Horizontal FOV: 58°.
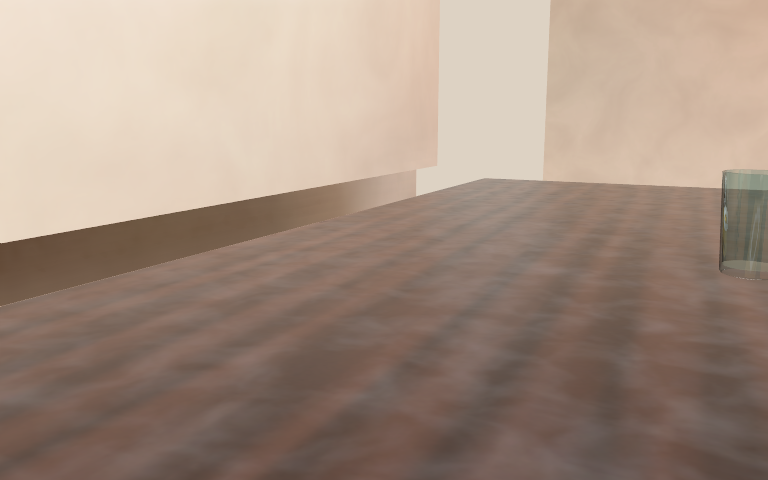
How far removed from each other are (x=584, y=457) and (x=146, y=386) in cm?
25.5

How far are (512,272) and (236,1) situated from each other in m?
0.604

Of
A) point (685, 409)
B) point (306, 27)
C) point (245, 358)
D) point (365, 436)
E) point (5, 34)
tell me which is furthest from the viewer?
point (306, 27)

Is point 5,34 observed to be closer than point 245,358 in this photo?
No

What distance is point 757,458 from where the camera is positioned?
33.3cm

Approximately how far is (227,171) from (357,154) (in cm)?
41.6

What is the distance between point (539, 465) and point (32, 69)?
66.8cm

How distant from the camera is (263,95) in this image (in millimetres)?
1104

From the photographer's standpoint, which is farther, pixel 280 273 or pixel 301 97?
pixel 301 97

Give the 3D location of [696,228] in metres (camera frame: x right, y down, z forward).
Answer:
(0.453, -0.017, 1.005)

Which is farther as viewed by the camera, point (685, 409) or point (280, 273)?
point (280, 273)

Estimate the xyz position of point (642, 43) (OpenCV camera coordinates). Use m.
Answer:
(1.771, -1.346, 4.749)

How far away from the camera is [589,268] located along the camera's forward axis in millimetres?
743

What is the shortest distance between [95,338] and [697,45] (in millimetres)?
4891

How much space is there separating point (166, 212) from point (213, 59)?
234mm

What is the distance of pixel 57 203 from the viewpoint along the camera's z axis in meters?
0.775

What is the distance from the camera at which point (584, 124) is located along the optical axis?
5.001m

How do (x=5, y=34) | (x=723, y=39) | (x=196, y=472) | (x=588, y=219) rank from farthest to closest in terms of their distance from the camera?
(x=723, y=39)
(x=588, y=219)
(x=5, y=34)
(x=196, y=472)

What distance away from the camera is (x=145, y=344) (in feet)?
1.625

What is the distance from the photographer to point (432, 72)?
1729mm

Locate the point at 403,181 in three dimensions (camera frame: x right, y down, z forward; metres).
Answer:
(0.073, -0.220, 2.601)

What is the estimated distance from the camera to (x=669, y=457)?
0.334 metres

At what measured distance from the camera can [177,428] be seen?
363 millimetres
